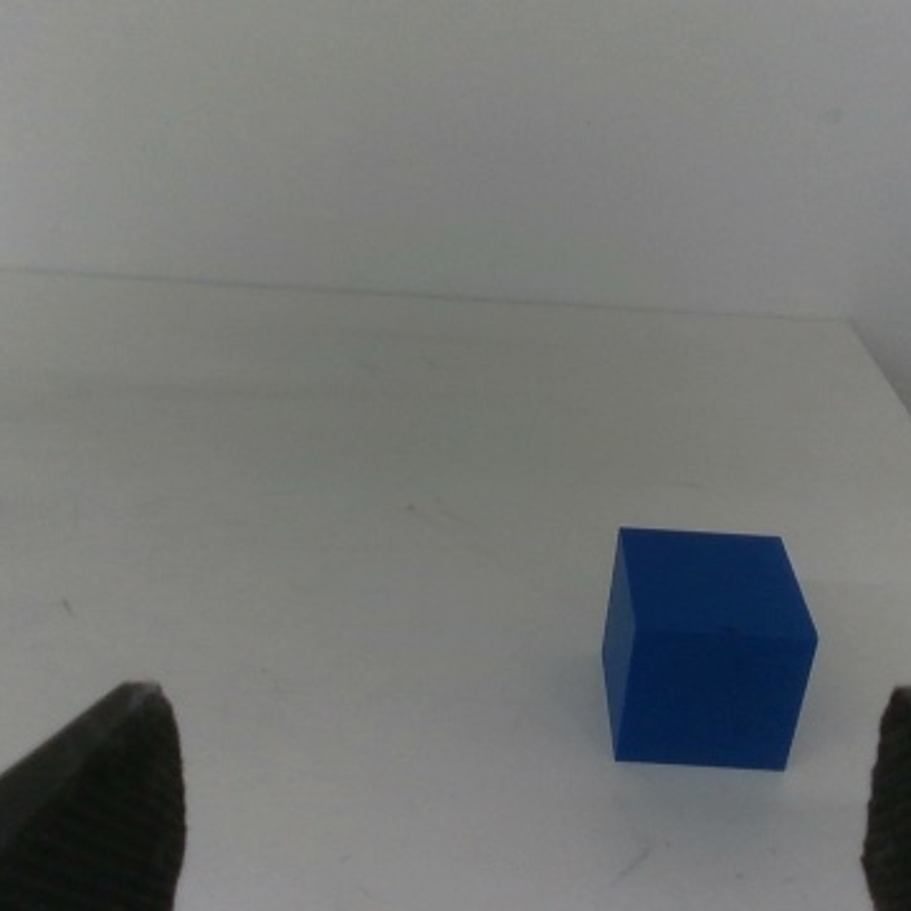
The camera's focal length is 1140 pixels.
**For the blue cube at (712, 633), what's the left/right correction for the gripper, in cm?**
About 5.8 centimeters right, I think.

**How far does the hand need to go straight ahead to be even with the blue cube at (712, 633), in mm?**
I'd say 178 millimeters.

